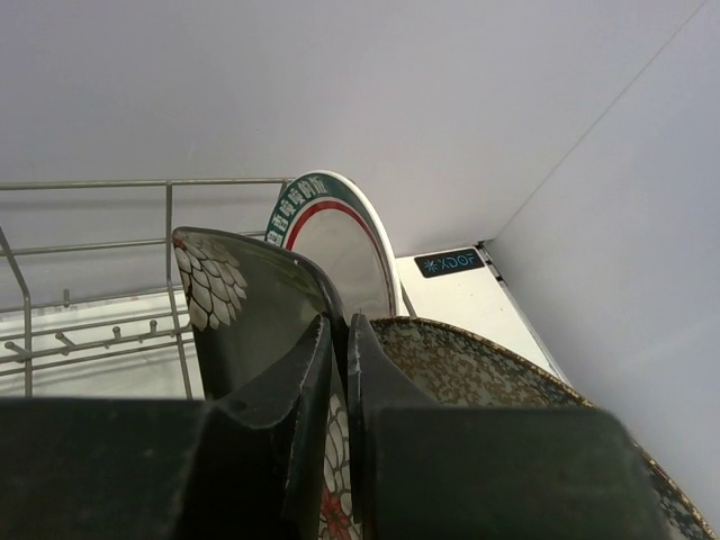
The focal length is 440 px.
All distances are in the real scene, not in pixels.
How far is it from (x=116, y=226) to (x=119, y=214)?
0.01 m

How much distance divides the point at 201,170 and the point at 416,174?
0.711 feet

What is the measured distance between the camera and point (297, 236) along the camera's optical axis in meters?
0.34

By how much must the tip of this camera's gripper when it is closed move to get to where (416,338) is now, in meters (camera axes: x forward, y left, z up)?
(0.048, -0.032, -0.011)

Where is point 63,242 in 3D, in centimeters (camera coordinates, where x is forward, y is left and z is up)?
(34.5, 23.5, 2.7)

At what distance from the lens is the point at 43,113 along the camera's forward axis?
0.26 m

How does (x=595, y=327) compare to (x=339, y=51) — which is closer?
(x=339, y=51)

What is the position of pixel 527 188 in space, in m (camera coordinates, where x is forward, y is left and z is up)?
(0.576, -0.219, 0.116)

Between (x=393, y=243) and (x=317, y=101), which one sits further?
(x=393, y=243)

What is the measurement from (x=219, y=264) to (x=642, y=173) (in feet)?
1.54

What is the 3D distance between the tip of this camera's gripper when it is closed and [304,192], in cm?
19.5

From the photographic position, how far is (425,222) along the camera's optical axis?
1.789 ft

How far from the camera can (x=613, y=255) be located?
51.7 centimetres

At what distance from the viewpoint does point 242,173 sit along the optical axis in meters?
0.36

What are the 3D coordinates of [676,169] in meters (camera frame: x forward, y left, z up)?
(0.449, -0.326, 0.111)

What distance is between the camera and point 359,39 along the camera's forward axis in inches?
11.91

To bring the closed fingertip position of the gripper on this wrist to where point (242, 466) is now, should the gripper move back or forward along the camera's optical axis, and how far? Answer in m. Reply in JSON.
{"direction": "back", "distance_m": 0.112}

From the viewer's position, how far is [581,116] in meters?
0.48

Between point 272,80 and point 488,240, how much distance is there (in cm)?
46.2

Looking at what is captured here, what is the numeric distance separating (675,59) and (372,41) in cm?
33.6

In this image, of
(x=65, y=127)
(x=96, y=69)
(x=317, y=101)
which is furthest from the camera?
(x=317, y=101)

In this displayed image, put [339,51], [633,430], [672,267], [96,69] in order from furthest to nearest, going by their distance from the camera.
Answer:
1. [633,430]
2. [672,267]
3. [339,51]
4. [96,69]

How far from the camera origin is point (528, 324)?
612 millimetres

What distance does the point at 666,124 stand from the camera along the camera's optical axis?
450mm

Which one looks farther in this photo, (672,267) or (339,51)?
(672,267)

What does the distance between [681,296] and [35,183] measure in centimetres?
59.1

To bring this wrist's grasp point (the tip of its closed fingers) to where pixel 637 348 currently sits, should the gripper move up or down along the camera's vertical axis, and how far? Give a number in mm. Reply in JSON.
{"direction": "down", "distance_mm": 67}
